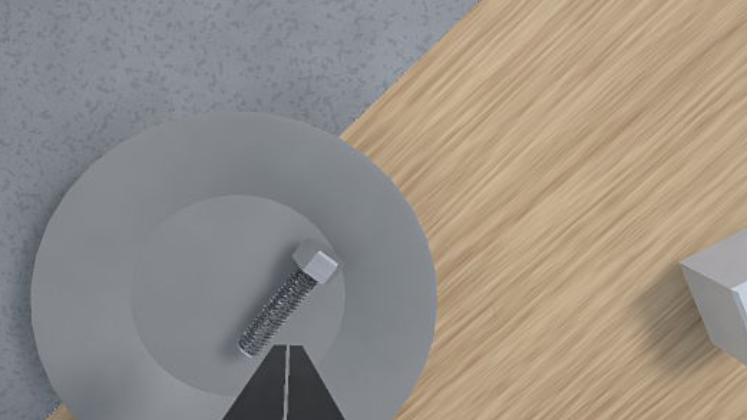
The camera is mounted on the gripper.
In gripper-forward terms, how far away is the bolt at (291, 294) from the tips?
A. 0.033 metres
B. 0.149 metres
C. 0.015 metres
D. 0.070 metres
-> D.
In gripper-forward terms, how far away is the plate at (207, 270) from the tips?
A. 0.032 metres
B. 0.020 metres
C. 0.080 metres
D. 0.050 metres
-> C.
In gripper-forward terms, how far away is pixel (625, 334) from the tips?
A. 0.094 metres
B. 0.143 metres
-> A.
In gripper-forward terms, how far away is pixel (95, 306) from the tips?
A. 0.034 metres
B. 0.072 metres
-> B.
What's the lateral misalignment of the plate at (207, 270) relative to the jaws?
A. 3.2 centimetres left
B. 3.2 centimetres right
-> A.
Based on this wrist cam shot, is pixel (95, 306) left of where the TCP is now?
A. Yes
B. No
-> A.
